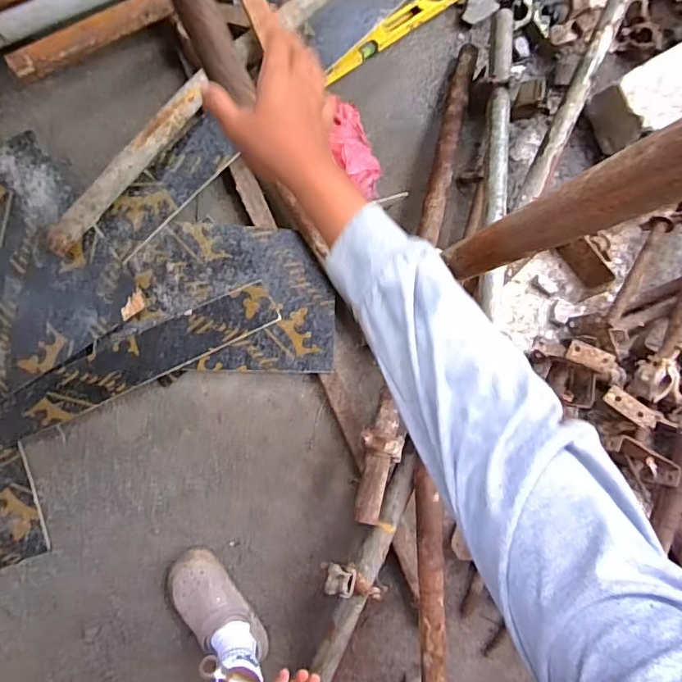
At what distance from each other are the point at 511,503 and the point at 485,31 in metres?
1.253

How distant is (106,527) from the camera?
39.53 inches

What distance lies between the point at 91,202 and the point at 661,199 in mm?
941

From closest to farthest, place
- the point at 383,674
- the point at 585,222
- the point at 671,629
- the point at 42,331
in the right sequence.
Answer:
the point at 671,629 < the point at 585,222 < the point at 42,331 < the point at 383,674

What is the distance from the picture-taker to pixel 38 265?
0.981 metres

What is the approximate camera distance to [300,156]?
15.19 inches

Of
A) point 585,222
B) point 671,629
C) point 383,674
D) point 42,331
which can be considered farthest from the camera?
point 383,674

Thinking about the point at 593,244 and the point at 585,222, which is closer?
the point at 585,222

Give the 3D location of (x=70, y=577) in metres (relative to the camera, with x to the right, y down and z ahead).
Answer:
(-0.532, 0.465, 0.983)

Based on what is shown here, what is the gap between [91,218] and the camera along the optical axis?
960mm

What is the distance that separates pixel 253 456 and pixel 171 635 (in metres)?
0.386

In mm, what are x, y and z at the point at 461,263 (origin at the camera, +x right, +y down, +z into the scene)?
(148, -96, 617)

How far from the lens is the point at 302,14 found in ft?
3.230

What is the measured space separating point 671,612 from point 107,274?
1017mm

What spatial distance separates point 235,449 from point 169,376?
208 mm

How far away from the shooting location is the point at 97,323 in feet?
3.224

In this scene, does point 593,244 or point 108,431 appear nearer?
point 108,431

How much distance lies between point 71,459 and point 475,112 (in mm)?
1160

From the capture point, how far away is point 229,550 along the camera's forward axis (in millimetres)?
1039

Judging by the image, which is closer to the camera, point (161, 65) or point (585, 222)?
point (585, 222)

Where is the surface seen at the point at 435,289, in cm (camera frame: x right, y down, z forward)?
(6.5, -3.5, 34.5)

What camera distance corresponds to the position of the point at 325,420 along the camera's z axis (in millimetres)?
1094

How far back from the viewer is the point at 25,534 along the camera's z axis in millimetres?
971
